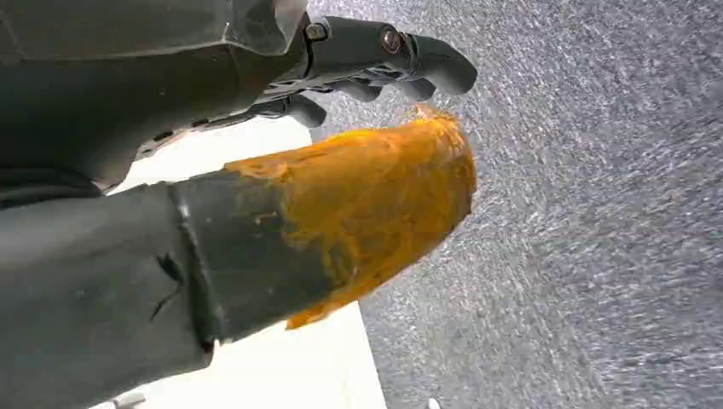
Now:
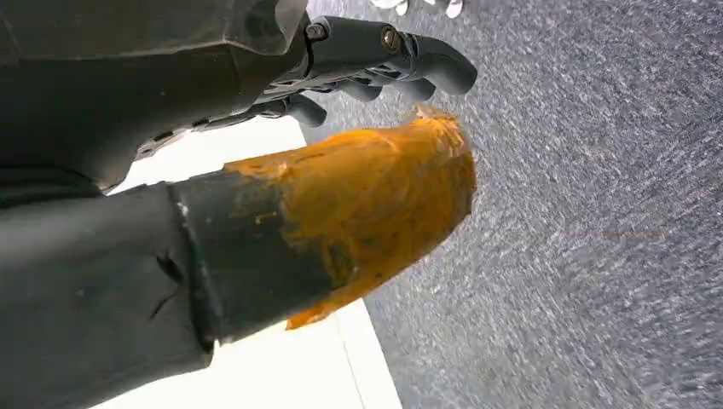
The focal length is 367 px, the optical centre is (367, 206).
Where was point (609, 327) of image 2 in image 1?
[571, 304]
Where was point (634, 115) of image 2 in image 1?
[629, 107]
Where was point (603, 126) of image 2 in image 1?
[597, 114]
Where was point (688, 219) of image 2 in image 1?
[660, 215]
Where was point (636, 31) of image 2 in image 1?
[647, 19]
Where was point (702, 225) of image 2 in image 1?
[672, 222]
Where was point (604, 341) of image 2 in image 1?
[565, 316]
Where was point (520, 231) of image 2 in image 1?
[502, 206]
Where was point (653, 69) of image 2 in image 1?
[656, 62]
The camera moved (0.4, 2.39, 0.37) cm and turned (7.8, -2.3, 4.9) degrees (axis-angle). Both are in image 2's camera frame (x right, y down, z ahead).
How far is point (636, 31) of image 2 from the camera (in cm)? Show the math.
In image 1: (647, 19)
Lens distortion: small
With the camera's turn undone = (647, 19) rotated by (-7.8, 2.3, -4.9) degrees = (638, 51)
Parallax in y = 51 - 31 = 20 px
Pixels from centre = 51 - 206 = -155 px
Depth = (focal length * move down - pixels from centre * move ahead) / parallax = (367 * 2.39 - (-155) * 0.37) / 20 = (877.13 - (-57.35)) / 20 = 934.48 / 20 = 46.7 cm
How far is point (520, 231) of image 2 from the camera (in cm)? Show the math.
In image 1: (502, 206)
Lens distortion: small
With the camera's turn undone = (502, 206) rotated by (-7.8, 2.3, -4.9) degrees = (522, 244)
Parallax in y = 244 - 231 = 13 px
Pixels from centre = 244 - 206 = 38 px
Depth = (focal length * move down - pixels from centre * move ahead) / parallax = (367 * 2.39 - 38 * 0.37) / 13 = (877.13 - 14.06) / 13 = 863.07 / 13 = 66.4 cm
